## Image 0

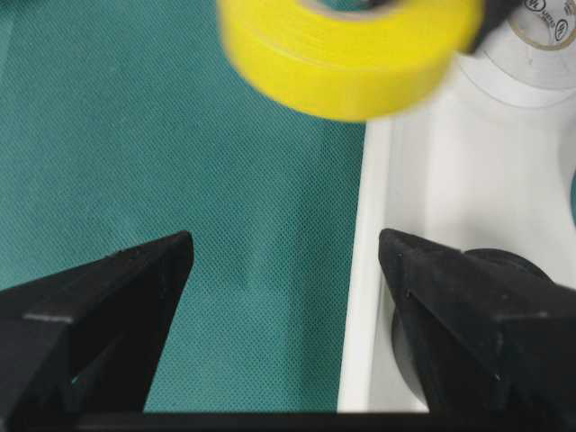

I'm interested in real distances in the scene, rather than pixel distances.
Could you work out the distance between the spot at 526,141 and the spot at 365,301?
roughly 12.8 cm
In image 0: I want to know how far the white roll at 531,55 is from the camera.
roughly 25.9 cm
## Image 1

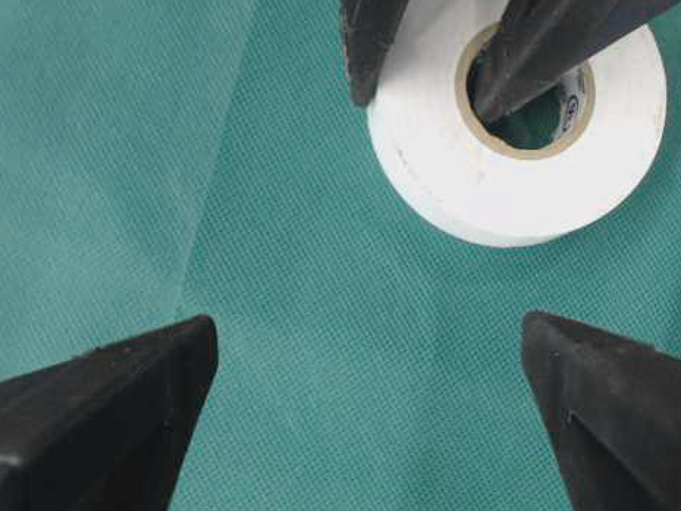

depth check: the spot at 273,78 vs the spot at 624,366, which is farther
the spot at 273,78
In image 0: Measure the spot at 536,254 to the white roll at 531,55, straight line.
roughly 8.8 cm
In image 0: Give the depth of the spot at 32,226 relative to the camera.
roughly 23.2 cm
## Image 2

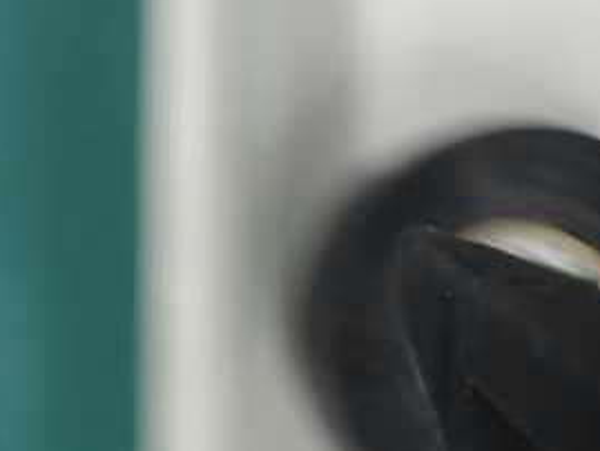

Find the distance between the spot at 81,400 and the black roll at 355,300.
roughly 4.9 cm
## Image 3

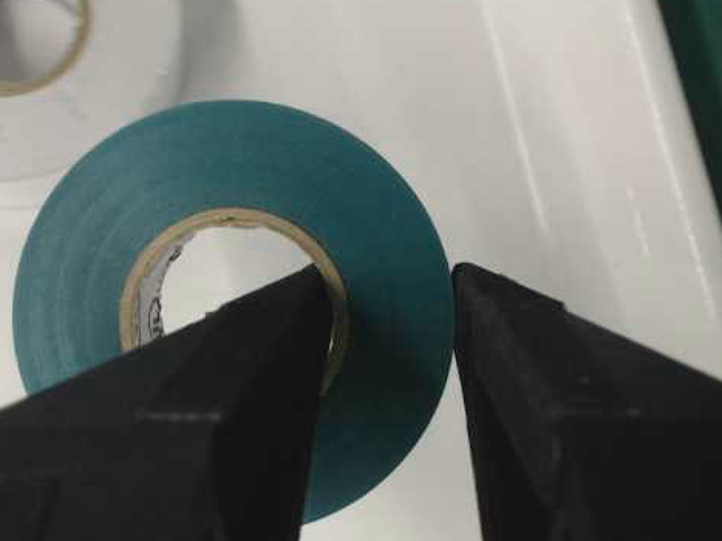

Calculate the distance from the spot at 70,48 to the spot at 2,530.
roughly 16.3 cm
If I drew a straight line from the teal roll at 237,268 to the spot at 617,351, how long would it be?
roughly 14.0 cm
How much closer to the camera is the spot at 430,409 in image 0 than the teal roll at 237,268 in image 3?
11.5 cm
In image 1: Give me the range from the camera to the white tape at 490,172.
roughly 23.8 cm
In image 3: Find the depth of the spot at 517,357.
roughly 10.9 cm
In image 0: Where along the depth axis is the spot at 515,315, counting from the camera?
roughly 8.8 cm
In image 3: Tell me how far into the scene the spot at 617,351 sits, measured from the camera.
roughly 10.8 cm
